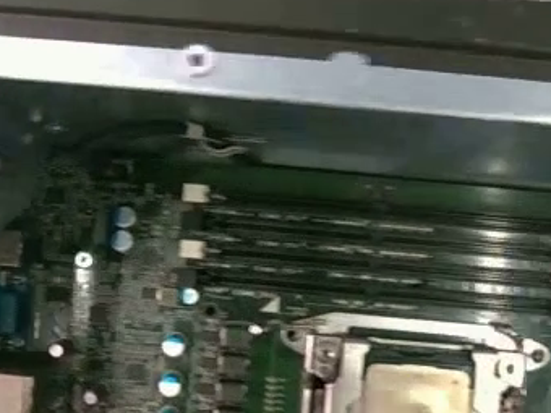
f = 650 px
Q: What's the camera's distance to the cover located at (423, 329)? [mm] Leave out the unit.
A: 246
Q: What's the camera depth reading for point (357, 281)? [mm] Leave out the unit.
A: 246
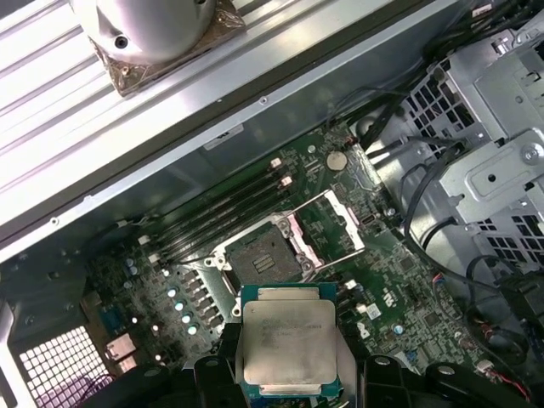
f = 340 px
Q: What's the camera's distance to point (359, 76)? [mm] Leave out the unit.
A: 256
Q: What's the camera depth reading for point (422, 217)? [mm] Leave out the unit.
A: 347
